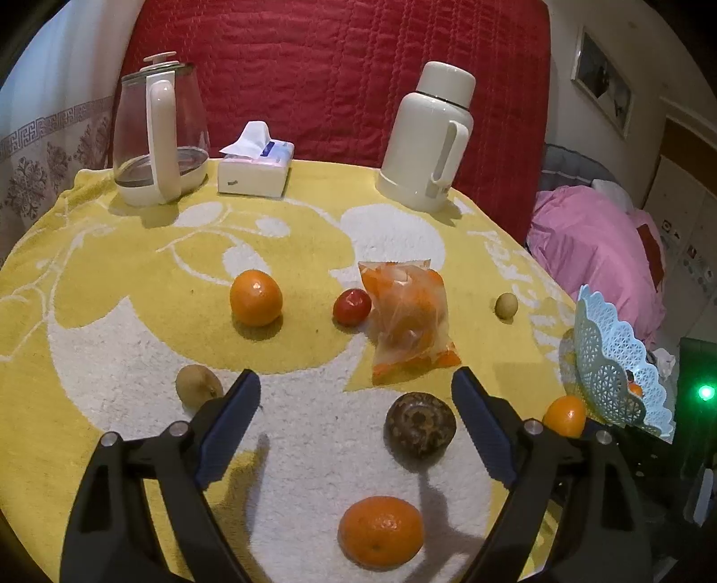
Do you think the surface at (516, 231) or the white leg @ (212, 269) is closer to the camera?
I don't see the white leg anywhere in the frame.
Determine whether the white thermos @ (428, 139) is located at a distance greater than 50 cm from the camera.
no
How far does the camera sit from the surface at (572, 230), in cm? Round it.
I'd say 98 cm.
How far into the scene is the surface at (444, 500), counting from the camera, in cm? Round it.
The depth is 12 cm.
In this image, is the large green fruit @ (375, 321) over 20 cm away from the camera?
I can't see the large green fruit here.
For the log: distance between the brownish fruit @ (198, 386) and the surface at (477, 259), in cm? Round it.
Just about 34 cm.
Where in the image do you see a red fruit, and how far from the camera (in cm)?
(352, 306), 20 cm
